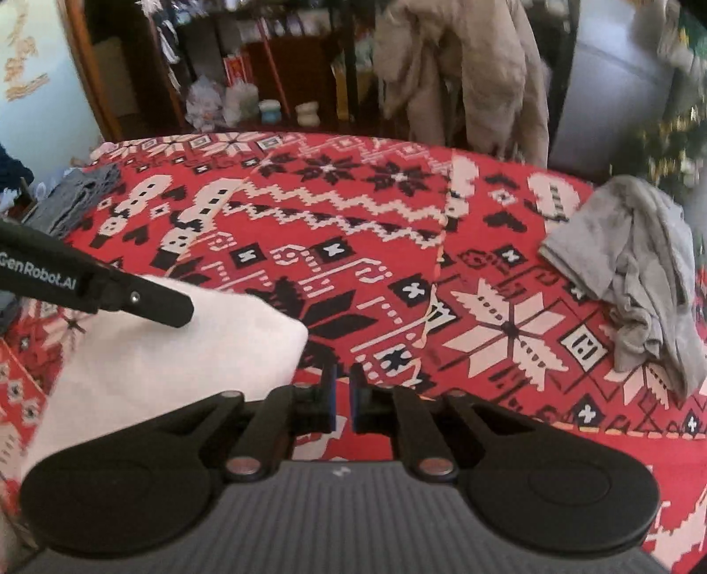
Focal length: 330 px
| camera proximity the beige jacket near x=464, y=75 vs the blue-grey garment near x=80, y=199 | the blue-grey garment |
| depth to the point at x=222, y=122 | 170.8 centimetres |
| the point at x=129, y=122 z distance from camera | 201.0 centimetres |
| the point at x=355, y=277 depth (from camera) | 24.9 centimetres |
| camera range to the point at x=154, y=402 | 15.2 centimetres |
